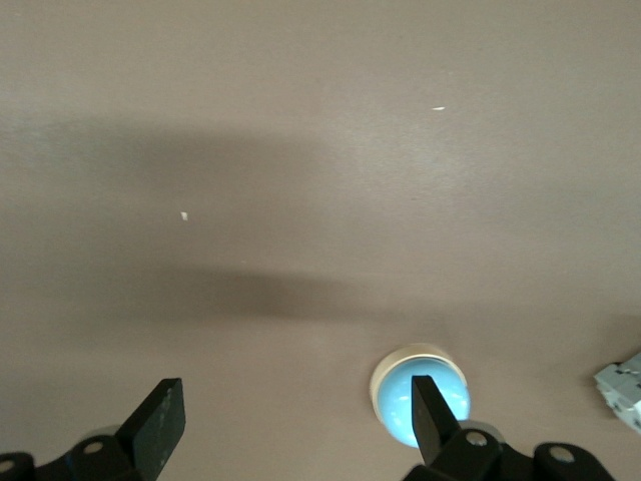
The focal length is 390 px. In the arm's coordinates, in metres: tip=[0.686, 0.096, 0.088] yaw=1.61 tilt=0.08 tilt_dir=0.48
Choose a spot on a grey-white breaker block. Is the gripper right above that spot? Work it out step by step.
Grey-white breaker block: at (619, 380)
Spot straight below the gripper: (299, 307)
Gap right in the image ≈ 0.214 m
Gap up in the image ≈ -0.053 m
Image right, in the arm's axes = (cos(yaw), sin(yaw)) = (cos(1.61), sin(1.61)) = (-0.039, 0.999)
Image up, in the arm's axes = (-sin(yaw), cos(yaw)) = (-0.999, -0.039)
Move = gap right × image right + gap up × image up = 0.214 × (-0.039, 0.999) + (-0.053) × (-0.999, -0.039) = (0.045, 0.216) m
New position = tip + move = (0.686, 0.096) + (0.045, 0.216) = (0.731, 0.312) m
Length of the move = √(0.045² + 0.216²) = 0.221 m
Lined up (within 0.02 m)? 0.221 ≥ 0.02, so no
